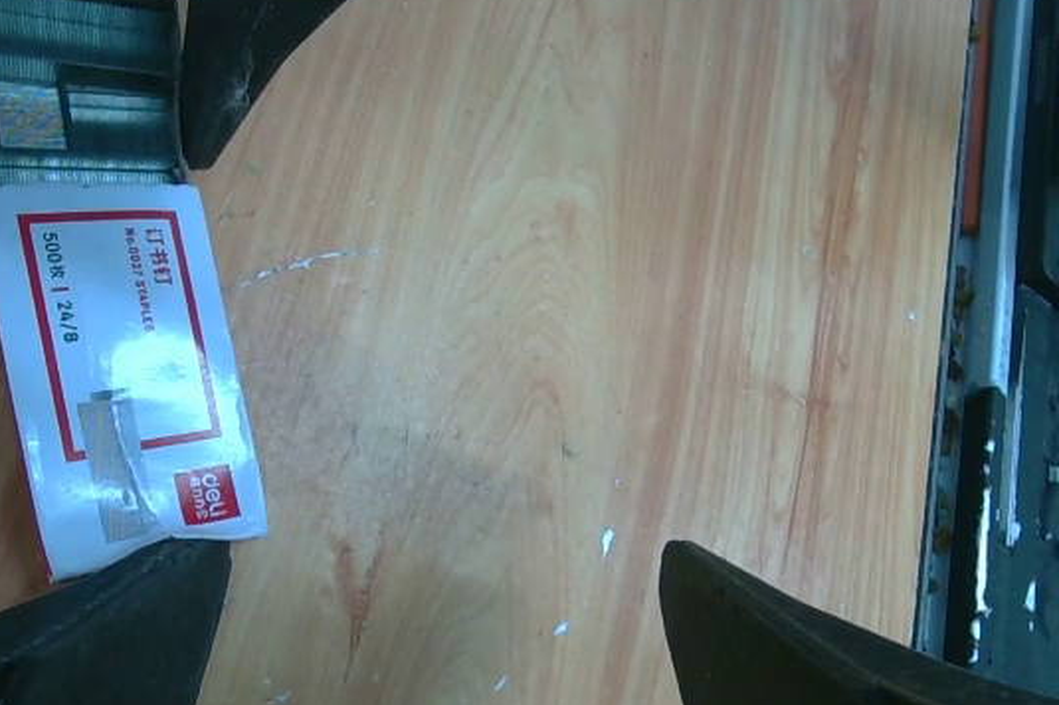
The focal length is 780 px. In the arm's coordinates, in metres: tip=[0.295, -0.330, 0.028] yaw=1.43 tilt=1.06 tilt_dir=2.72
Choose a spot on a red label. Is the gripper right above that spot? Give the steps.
Red label: at (208, 494)
Going straight down, the gripper lands at: (385, 547)
Error right in the picture: about -0.042 m
Error up in the picture: about 0.008 m
Picture right, in the arm's axes = (cos(yaw), sin(yaw)) = (cos(1.43), sin(1.43)) = (0.140, 0.990)
Picture up, in the arm's axes = (-sin(yaw), cos(yaw)) = (-0.990, 0.140)
Move = error right * picture right + error up * picture up = -0.042 * (0.140, 0.990) + 0.008 * (-0.990, 0.140) = (-0.014, -0.040) m
New position = tip + move = (0.295, -0.330) + (-0.014, -0.040) = (0.281, -0.370) m
Length of the move = sqrt((-0.014)^2 + (-0.040)^2) = 0.042 m
Lined up (within 0.02 m)? 0.042 >= 0.02, so no
